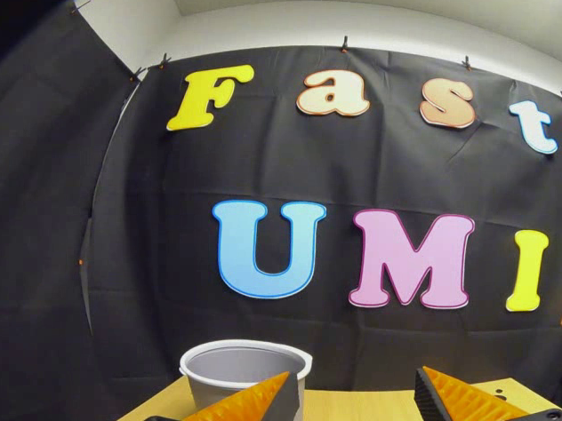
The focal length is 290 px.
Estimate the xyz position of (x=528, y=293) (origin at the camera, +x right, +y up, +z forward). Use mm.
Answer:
(790, -279, 621)

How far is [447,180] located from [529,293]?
52.0cm

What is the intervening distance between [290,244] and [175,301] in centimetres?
44.5

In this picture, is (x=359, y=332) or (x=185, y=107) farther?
(x=185, y=107)

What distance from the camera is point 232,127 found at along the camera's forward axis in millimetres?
958

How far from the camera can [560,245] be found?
0.621 m

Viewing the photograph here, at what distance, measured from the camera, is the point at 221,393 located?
0.336 m

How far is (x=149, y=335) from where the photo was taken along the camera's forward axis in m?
0.845

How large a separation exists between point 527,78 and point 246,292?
5.265 feet

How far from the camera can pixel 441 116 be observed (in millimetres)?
855

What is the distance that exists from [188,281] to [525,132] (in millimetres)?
1347

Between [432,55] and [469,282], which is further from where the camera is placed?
[432,55]

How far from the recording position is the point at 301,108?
0.945 meters

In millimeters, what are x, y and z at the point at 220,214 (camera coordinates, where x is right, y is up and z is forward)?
(-191, -10, 890)

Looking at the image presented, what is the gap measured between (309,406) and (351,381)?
175 mm

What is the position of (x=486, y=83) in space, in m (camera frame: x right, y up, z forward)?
(0.787, 0.667, 0.852)

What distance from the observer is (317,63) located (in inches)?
40.03

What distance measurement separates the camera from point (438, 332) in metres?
0.671

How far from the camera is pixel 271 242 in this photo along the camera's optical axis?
83.8 centimetres

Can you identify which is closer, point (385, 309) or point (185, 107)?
point (385, 309)

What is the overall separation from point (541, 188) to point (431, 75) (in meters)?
0.663
